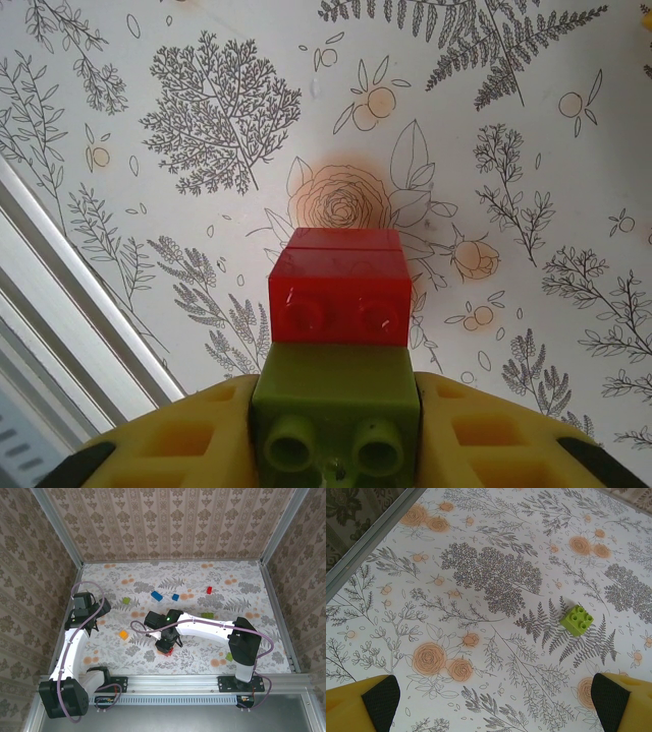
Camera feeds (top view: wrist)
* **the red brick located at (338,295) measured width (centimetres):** 3
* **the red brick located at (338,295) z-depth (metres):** 0.09
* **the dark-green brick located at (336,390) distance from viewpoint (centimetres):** 8
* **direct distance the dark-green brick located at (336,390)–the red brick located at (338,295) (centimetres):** 2
